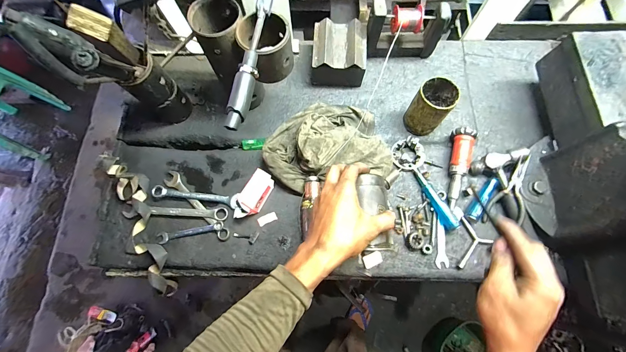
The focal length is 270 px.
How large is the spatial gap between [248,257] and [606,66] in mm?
782

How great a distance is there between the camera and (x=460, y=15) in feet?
3.56

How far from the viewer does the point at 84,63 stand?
30.7 cm

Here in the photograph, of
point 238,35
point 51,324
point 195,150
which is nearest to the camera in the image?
point 238,35

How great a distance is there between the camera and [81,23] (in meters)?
0.21

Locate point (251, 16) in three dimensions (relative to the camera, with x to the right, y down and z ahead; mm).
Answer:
(-103, -267, 453)

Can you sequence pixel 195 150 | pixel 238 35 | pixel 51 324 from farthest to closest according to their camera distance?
pixel 51 324, pixel 195 150, pixel 238 35

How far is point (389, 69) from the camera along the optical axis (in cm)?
68.1

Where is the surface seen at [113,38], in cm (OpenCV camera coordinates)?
(-17.5, -12.1, 23.6)

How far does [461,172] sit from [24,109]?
2.84 metres

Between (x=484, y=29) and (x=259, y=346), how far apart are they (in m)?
0.97

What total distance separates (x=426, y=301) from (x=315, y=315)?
526 mm

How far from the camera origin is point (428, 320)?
49.02 inches

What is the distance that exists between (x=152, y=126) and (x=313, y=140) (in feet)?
1.35

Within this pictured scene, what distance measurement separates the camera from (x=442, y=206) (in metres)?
0.56

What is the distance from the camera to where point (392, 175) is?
23.11 inches

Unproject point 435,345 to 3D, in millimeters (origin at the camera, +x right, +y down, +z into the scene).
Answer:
(548, 761, 1210)

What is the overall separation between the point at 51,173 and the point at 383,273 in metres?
2.37

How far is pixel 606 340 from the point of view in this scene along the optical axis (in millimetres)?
1140

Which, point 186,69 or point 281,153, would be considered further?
point 186,69

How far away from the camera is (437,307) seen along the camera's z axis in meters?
1.24

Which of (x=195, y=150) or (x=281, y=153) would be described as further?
(x=195, y=150)

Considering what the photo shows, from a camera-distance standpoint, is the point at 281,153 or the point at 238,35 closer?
the point at 238,35
